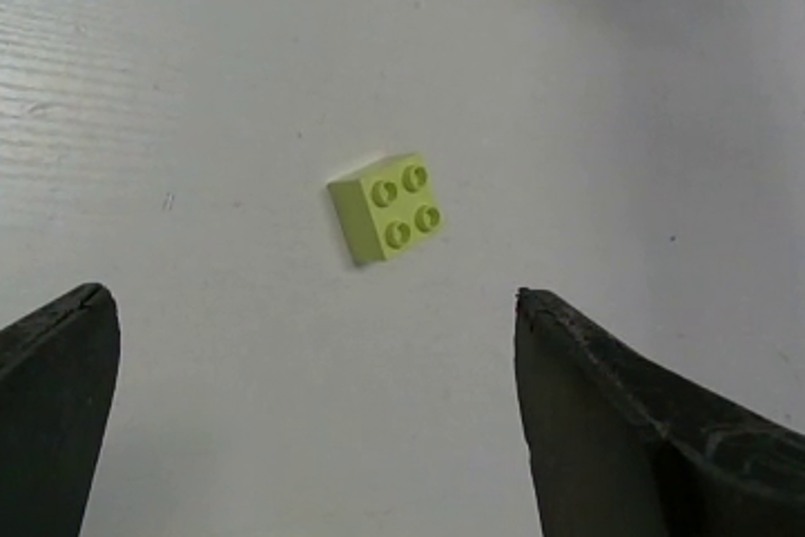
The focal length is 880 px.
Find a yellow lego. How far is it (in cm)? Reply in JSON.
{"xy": [389, 212], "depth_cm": 31.8}
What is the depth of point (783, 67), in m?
0.553
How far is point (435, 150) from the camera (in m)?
0.360
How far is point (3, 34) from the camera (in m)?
0.255
